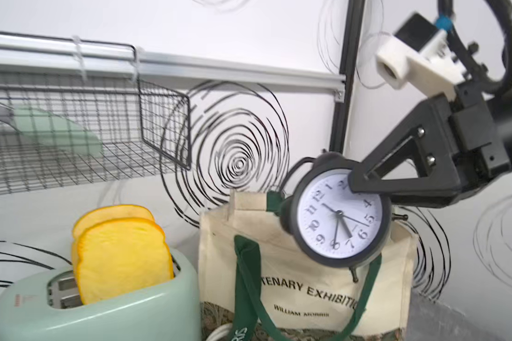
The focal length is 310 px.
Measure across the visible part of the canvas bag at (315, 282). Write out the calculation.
Real size: about 32.3 cm
Edge pixels: (199, 267), (410, 295)
Size in pixels = sqrt((410 - 199)^2 + (295 - 267)^2) = 213 px
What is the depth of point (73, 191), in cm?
48.7
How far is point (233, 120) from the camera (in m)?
0.643
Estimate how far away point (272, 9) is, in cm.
61.8
